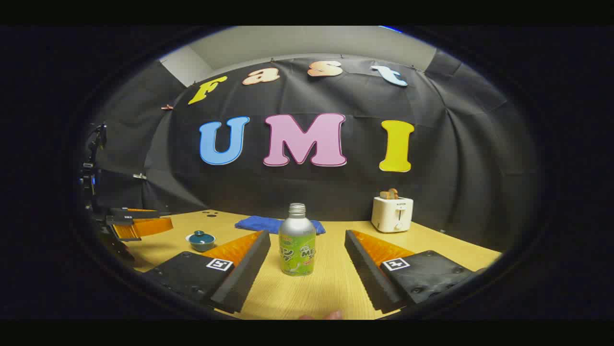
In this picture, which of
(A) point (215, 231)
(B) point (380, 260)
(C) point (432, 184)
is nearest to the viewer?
(B) point (380, 260)

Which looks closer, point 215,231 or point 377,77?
point 215,231

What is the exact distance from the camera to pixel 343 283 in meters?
0.22

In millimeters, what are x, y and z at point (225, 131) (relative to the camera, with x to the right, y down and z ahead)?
(-411, -255, 654)

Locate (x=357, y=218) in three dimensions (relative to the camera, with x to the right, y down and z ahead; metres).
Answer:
(0.240, 0.229, 0.681)

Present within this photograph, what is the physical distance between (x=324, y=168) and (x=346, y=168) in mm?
93

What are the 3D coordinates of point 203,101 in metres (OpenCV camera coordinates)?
(-0.620, -0.504, 0.633)

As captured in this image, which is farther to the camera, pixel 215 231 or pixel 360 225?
pixel 360 225

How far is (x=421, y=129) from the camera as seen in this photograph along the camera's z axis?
580 mm

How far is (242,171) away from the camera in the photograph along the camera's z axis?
2.256 ft

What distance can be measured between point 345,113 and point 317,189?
412mm

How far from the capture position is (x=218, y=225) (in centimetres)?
53.5

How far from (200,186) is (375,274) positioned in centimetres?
88.5

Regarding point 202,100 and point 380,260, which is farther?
point 202,100

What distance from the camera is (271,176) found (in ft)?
2.23

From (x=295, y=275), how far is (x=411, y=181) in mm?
674

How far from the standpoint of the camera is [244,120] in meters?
0.65

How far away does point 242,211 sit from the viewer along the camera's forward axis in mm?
723

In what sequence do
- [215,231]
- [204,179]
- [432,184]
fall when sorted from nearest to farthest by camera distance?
[215,231] → [432,184] → [204,179]

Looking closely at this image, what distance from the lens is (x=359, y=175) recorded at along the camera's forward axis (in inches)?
25.45

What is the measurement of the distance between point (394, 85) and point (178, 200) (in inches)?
55.10

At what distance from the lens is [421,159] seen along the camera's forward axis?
1.949 ft

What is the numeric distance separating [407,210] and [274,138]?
650 mm
